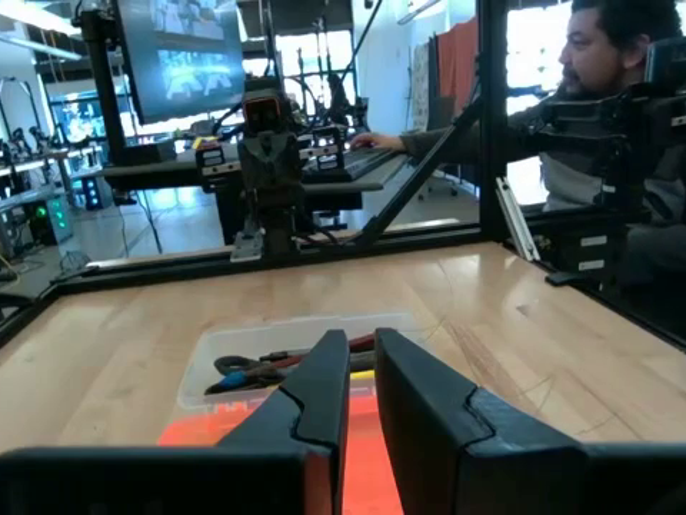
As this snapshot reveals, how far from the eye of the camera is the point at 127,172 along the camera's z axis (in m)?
1.153

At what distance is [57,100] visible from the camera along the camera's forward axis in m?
4.217

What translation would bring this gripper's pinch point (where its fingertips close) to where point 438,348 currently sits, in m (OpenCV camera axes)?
(0.093, 0.073, 0.369)

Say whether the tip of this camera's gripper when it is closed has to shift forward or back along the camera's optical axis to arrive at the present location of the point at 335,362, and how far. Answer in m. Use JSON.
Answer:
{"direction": "back", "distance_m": 0.025}

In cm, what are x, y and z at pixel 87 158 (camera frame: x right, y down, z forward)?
(-252.2, -98.1, 440.7)

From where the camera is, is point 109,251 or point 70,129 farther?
point 70,129

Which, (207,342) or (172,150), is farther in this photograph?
(172,150)

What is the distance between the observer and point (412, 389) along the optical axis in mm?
77

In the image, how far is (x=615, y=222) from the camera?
80.4cm

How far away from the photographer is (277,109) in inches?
22.80

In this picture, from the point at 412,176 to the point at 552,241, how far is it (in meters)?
0.260

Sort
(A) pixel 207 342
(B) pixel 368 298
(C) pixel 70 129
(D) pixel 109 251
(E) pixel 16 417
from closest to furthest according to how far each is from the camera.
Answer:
1. (E) pixel 16 417
2. (A) pixel 207 342
3. (B) pixel 368 298
4. (D) pixel 109 251
5. (C) pixel 70 129

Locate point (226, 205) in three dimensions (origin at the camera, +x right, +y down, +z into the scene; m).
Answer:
(-0.284, -0.126, 1.112)

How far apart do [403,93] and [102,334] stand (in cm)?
442.7

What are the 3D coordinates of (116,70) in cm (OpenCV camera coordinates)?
(-58.8, -48.4, 116.2)

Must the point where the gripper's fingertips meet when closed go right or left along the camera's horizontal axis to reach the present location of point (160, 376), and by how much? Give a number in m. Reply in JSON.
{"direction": "left", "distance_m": 0.191}

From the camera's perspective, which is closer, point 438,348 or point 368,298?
point 438,348

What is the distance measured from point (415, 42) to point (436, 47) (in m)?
0.432

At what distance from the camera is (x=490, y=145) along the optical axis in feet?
2.440

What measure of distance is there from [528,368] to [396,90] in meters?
4.484

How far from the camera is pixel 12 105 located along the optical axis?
13.405 feet

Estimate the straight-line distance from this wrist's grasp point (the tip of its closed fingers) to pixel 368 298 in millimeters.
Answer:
502

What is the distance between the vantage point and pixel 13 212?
3.643 meters

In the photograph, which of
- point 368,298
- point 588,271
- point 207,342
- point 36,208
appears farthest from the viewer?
point 36,208

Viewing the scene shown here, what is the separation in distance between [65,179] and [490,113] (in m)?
4.404

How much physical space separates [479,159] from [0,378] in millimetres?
721

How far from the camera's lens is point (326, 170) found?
3.510ft
